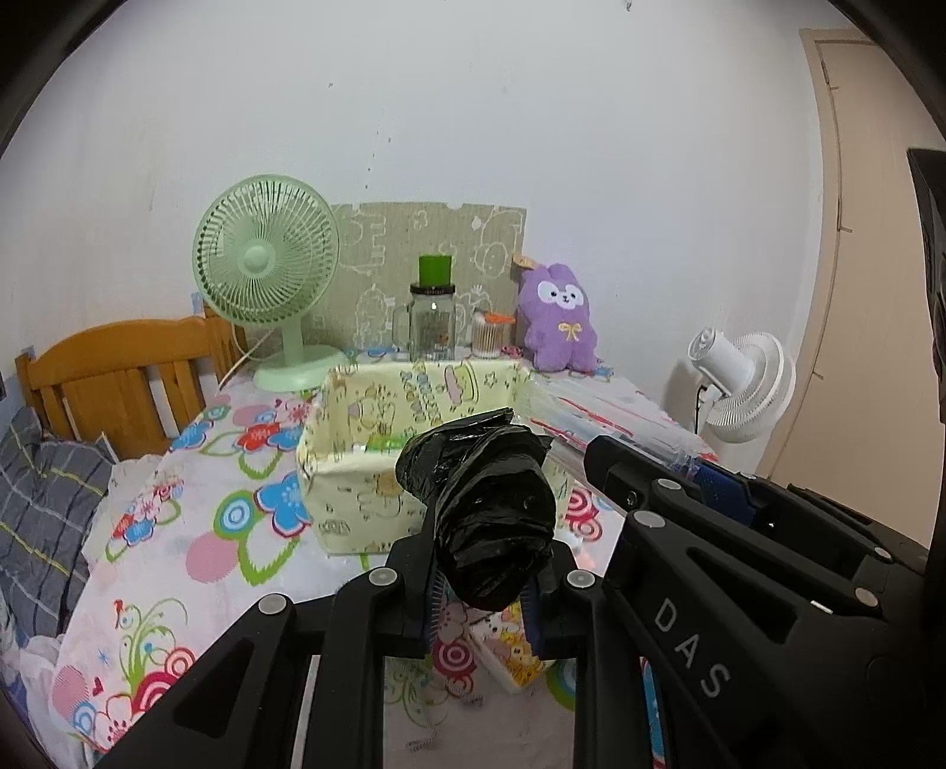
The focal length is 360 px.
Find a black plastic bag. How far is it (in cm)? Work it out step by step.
Pixel: (474, 471)
Edges: (433, 535), (546, 481)
Span in the image = sqrt((546 - 433)^2 + (535 - 481)^2) = 125 px
True span ≈ 3.0 cm
Distance from the camera = focal length * true span / span in the image = 360 * 3.0 / 125 = 8.6 cm
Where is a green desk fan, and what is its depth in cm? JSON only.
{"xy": [267, 238], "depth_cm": 36.0}
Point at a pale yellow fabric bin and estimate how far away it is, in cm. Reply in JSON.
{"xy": [372, 407], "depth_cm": 35.2}
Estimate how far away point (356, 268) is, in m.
0.609
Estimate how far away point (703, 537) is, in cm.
6.5
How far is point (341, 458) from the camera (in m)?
0.210
